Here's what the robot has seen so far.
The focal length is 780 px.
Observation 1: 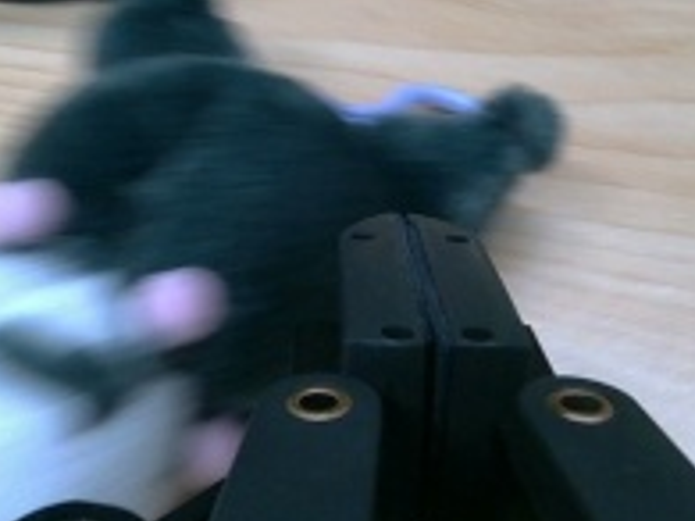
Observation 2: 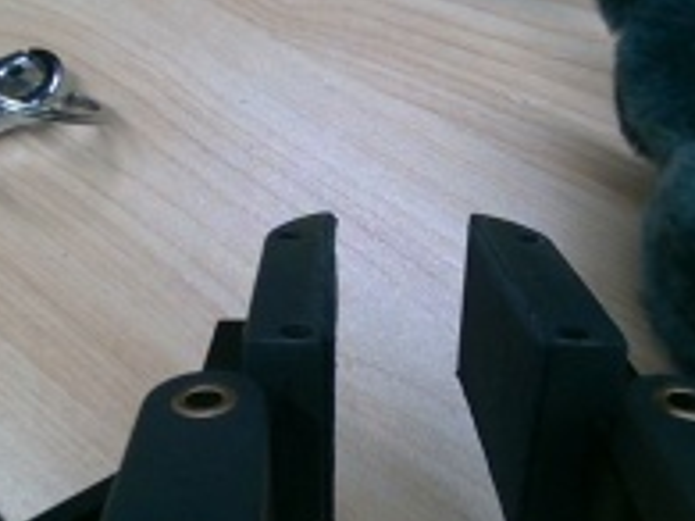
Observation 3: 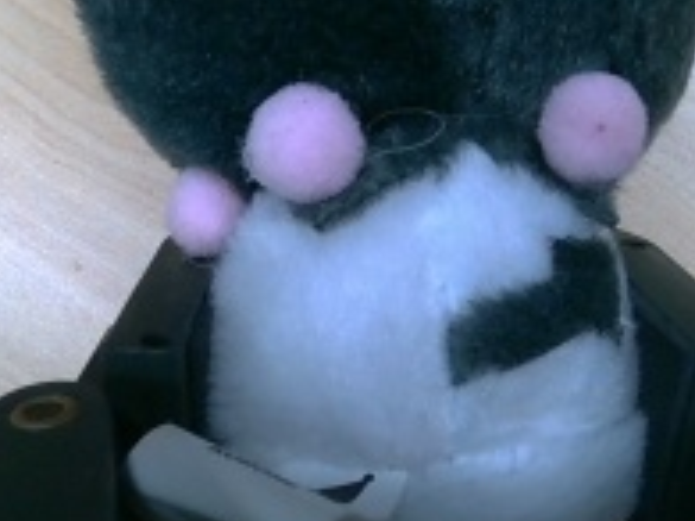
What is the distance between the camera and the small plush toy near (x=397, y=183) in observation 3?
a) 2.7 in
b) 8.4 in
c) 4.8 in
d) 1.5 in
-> a
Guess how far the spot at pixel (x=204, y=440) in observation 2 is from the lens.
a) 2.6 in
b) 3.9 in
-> a
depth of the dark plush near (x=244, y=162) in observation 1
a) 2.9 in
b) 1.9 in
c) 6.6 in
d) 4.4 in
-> d
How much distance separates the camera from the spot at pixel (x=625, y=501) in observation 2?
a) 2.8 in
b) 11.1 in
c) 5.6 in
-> a
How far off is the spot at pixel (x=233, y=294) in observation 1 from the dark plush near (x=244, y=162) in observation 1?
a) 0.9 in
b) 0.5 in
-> a
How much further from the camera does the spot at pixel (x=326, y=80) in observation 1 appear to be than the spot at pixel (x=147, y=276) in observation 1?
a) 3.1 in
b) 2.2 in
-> a
